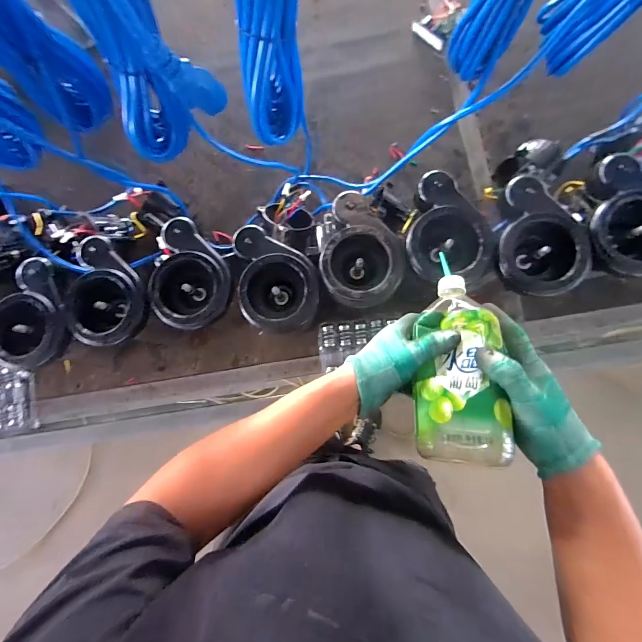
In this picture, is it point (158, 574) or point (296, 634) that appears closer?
point (296, 634)

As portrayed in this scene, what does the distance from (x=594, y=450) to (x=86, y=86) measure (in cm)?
62.2

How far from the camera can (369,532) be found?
0.302m

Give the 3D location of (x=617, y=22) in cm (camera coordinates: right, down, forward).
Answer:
(27.4, -27.6, 31.1)

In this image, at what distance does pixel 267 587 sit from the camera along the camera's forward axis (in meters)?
0.200

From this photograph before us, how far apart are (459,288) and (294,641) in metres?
0.373

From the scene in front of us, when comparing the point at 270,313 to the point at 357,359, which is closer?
the point at 357,359

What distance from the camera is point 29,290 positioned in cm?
48.8

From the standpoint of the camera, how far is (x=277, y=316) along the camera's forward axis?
483 millimetres

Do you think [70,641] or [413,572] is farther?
[413,572]

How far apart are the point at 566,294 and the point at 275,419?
618 mm

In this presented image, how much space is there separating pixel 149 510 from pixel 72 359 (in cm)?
51.8

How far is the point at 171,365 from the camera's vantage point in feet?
2.070

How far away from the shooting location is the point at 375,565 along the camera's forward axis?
25.5 centimetres

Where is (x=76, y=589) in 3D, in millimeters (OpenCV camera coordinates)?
(-169, 186, 215)

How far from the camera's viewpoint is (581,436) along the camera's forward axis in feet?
0.997

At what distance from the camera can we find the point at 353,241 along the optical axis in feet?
1.553

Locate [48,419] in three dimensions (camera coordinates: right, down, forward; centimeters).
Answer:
(-58.8, 21.2, 67.5)

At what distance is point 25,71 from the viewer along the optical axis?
28.9 cm

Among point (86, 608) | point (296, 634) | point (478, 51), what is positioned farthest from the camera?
point (478, 51)

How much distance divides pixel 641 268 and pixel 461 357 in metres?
0.315

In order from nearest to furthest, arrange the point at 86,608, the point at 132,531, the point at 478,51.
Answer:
the point at 86,608 → the point at 132,531 → the point at 478,51

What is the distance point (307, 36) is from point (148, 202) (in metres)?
0.543
